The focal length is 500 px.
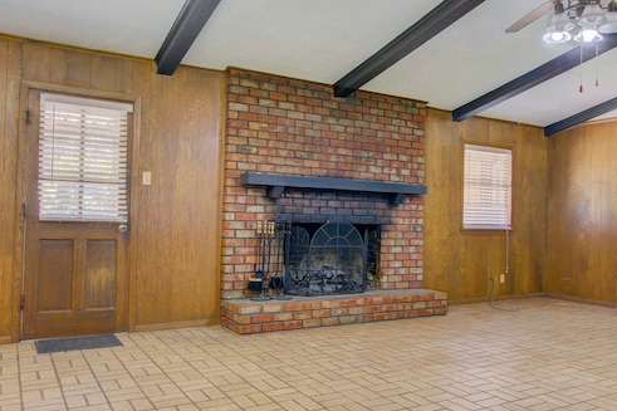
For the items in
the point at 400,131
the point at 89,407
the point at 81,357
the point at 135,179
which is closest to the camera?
the point at 89,407

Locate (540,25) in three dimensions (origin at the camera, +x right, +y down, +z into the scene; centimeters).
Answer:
(206, -159, 435)

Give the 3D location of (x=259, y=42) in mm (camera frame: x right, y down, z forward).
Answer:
(-426, -1429, 4406)

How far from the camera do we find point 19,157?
4152mm

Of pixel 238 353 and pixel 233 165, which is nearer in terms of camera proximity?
pixel 238 353

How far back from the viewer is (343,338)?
437 cm

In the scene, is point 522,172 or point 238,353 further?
point 522,172

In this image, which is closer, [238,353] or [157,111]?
[238,353]

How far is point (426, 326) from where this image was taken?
4942 mm

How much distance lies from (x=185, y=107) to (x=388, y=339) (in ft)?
9.30

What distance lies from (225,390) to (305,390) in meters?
0.48

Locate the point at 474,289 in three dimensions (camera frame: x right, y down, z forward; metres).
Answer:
(2.15, 1.09, 6.39)

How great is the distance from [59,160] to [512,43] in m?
4.15

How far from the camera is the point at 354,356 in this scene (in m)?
3.82

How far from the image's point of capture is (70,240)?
171 inches

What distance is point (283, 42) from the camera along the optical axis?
14.5 feet

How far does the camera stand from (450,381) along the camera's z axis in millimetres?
3250

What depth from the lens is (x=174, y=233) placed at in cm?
470

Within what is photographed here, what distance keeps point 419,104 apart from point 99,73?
3465 mm

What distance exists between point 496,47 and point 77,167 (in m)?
3.94

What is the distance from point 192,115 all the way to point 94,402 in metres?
2.77

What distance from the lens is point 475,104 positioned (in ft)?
19.4

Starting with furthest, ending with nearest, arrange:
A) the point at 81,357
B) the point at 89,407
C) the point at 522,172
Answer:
the point at 522,172
the point at 81,357
the point at 89,407
